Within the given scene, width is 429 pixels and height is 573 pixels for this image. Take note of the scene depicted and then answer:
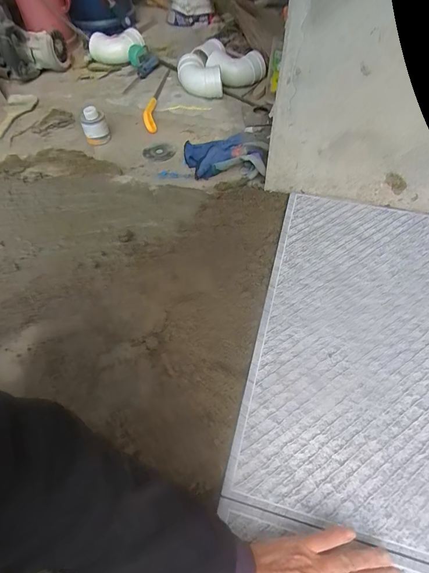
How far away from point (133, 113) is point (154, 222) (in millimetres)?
419

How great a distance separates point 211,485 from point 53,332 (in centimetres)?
42.2

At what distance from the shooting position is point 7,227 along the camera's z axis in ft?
2.731

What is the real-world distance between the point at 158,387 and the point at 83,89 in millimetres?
1001

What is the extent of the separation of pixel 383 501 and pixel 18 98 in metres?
1.343

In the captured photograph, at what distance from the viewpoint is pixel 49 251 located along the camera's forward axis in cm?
79.6

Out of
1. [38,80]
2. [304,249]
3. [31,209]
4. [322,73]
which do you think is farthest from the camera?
[38,80]

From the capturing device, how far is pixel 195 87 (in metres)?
0.977

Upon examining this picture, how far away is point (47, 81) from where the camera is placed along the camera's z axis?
1.153m

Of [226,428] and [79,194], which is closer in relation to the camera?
[226,428]

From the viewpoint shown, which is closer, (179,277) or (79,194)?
(179,277)

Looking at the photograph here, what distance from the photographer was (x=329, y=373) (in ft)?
1.732

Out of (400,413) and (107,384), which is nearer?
(400,413)

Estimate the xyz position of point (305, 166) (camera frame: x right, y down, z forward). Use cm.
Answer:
(18.6, -24.4, 69.8)

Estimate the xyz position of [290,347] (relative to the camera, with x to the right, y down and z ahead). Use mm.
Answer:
(124, 99, 554)

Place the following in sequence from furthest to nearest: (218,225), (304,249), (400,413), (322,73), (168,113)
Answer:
(168,113) > (218,225) > (304,249) > (322,73) > (400,413)

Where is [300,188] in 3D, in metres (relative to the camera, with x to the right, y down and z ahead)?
(0.186, -0.211, 0.738)

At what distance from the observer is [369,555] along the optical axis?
378 millimetres

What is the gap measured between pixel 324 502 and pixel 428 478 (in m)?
0.142

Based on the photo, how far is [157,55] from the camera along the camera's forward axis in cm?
114.7

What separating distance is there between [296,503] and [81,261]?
621mm

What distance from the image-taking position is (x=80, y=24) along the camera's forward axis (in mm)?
1194

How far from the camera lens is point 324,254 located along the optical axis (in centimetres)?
65.7
